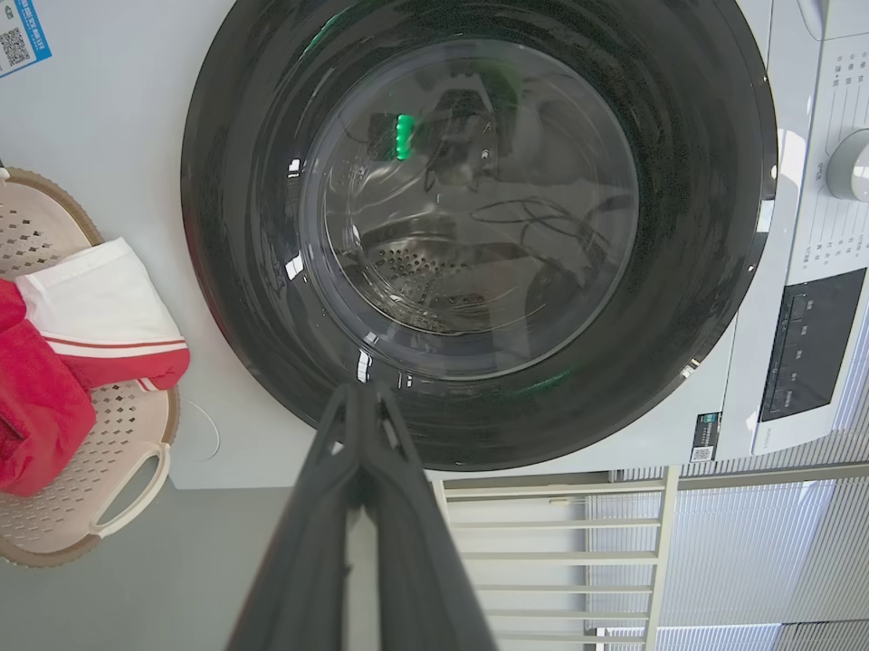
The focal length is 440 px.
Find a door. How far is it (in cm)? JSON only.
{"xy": [228, 225], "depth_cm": 37.7}
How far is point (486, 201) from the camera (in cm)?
38.3
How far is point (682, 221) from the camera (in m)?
0.324
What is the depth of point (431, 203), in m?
0.396
